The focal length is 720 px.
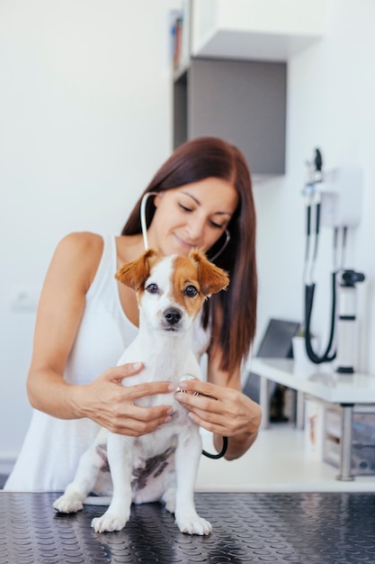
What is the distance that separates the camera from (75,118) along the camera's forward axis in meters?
3.54

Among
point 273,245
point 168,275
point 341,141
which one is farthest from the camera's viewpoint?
point 273,245

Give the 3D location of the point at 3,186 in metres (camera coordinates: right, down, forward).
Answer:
(-0.90, -0.46, 3.52)

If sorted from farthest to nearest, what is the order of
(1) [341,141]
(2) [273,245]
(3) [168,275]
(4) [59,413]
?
1. (2) [273,245]
2. (1) [341,141]
3. (4) [59,413]
4. (3) [168,275]

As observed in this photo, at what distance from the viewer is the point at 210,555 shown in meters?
0.97

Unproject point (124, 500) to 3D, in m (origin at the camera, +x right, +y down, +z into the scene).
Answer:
(-0.09, 0.32, 1.06)

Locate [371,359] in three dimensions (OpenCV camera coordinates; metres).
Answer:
(0.53, 0.22, 2.09)

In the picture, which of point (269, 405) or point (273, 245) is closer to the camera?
point (269, 405)

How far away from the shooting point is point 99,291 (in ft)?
4.71

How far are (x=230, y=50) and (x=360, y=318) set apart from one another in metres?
1.15

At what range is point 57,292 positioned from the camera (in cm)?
137

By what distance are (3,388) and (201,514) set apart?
2518 millimetres

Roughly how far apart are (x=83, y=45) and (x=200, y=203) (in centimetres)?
241

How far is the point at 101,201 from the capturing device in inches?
141

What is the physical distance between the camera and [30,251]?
353 cm

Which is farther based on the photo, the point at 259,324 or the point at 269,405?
the point at 259,324

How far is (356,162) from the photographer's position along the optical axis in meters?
2.23

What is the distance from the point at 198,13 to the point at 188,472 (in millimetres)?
2107

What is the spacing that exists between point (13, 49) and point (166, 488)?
285cm

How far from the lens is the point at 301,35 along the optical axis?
2488mm

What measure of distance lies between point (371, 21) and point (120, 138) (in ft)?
5.57

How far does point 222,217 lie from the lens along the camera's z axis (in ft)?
4.72

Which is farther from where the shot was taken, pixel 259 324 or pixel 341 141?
pixel 259 324
